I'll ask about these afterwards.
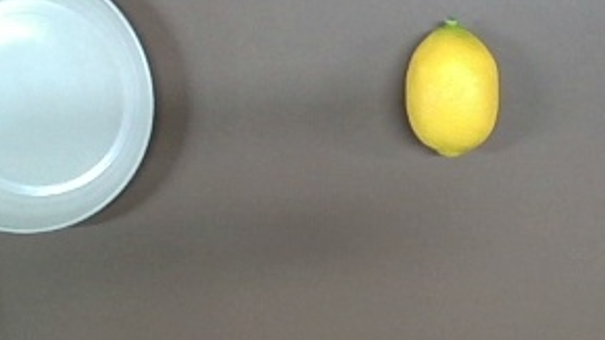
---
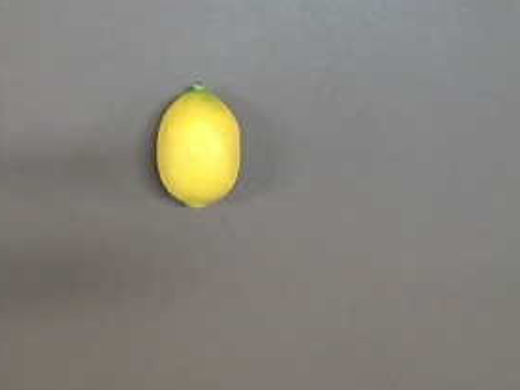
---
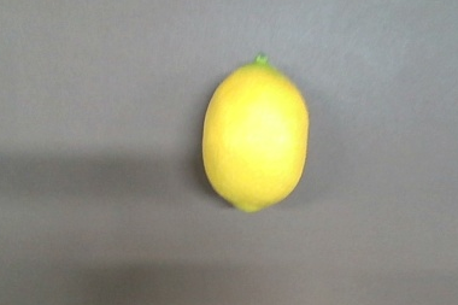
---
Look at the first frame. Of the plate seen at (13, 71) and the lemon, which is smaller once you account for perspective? The lemon.
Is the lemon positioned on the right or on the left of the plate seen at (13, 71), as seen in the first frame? Right.
